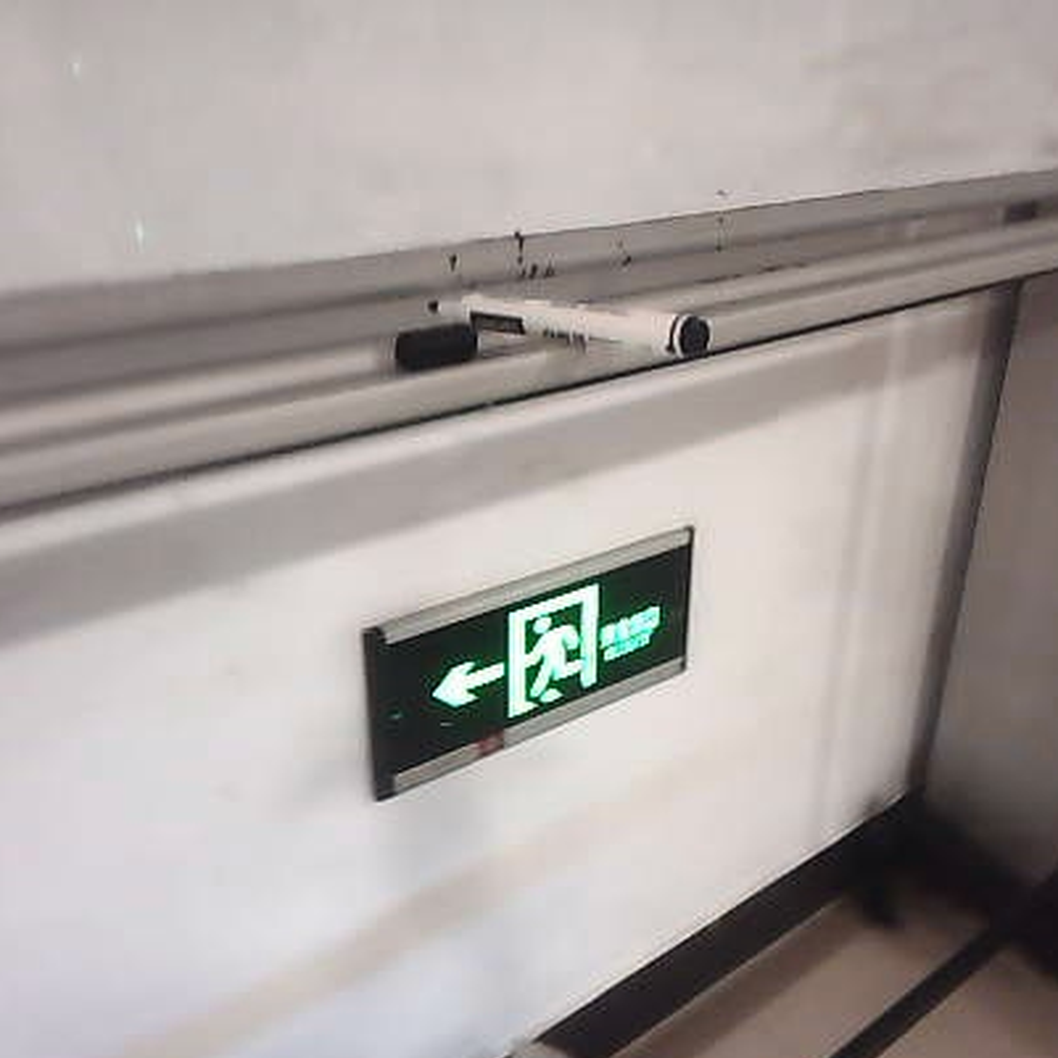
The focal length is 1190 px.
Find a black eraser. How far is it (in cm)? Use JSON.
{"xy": [439, 344], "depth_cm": 48.6}
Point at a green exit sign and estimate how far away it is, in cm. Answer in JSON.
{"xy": [486, 671], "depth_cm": 102.9}
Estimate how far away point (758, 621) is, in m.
1.300
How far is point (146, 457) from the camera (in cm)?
40.9
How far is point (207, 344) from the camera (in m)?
0.448
